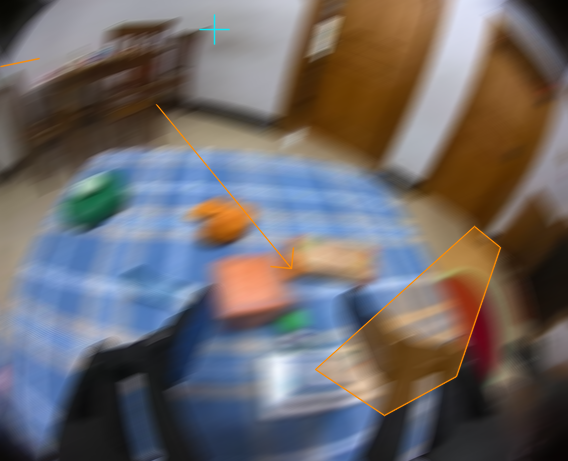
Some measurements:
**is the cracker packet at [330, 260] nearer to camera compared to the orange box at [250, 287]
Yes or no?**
No

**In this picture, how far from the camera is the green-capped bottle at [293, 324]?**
Depth: 15.9 cm.

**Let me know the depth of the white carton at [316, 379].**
The camera is 13.1 cm from the white carton at [316, 379].

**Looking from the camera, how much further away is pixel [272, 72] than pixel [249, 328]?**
Roughly 126.4 cm farther from the camera.

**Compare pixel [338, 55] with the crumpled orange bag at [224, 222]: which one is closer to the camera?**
The nearer one is the crumpled orange bag at [224, 222].

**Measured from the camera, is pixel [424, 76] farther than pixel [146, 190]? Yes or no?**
Yes

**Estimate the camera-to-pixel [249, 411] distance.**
12.1 cm from the camera.

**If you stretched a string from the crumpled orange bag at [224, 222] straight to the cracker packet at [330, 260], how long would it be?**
Approximately 11.1 cm.

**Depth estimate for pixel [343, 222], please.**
Roughly 28.6 cm from the viewpoint.

